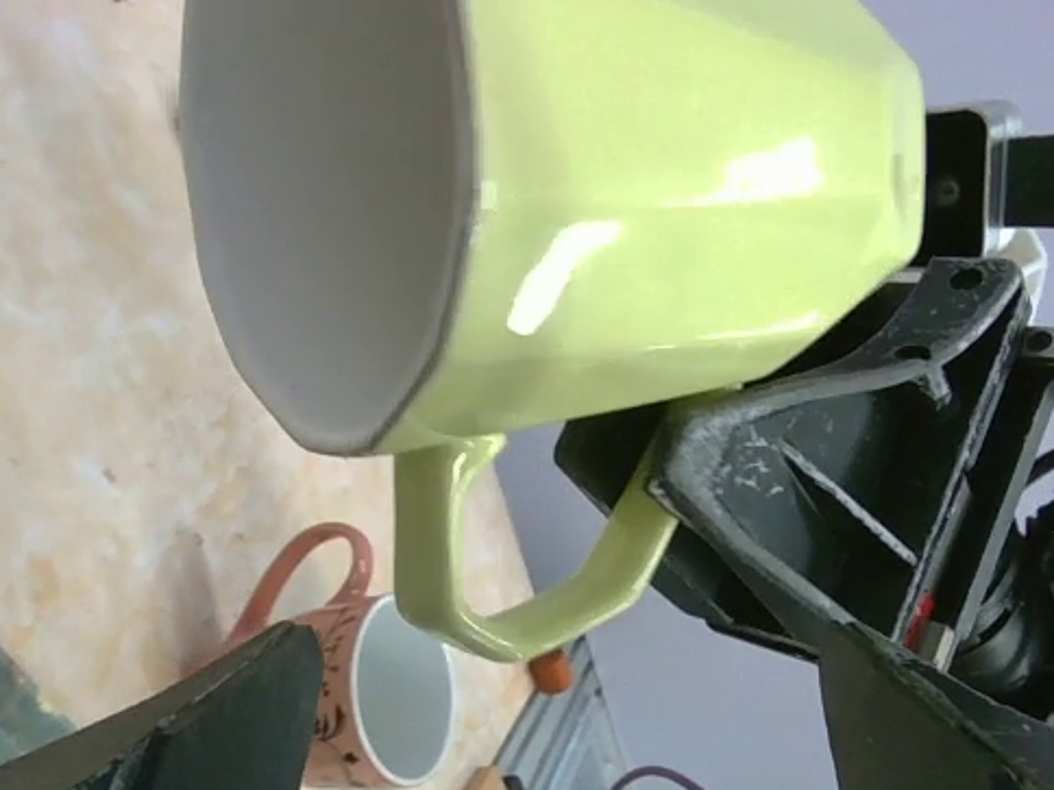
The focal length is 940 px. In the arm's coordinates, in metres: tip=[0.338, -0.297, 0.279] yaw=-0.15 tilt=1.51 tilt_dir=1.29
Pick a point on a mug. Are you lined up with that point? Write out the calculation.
Mug: pixel (554, 205)
Going straight down, the gripper lands at: (535, 650)
Gap right in the image ≈ -0.061 m (as if seen from straight overhead; perspective puts the point's pixel right of the landing spot)
Gap up in the image ≈ 0.024 m
Image right, in the arm's axes = (cos(yaw), sin(yaw)) = (cos(-0.15), sin(-0.15)) = (0.989, -0.149)
Image up, in the arm's axes = (-sin(yaw), cos(yaw)) = (0.149, 0.989)
Move = gap right * image right + gap up * image up = -0.061 * (0.989, -0.149) + 0.024 * (0.149, 0.989) = (-0.057, 0.033) m
New position = tip + move = (0.338, -0.297) + (-0.057, 0.033) = (0.281, -0.264) m
Length of the move = sqrt((-0.057)^2 + 0.033^2) = 0.066 m
Lined up (within 0.02 m)? 0.066 >= 0.02, so no
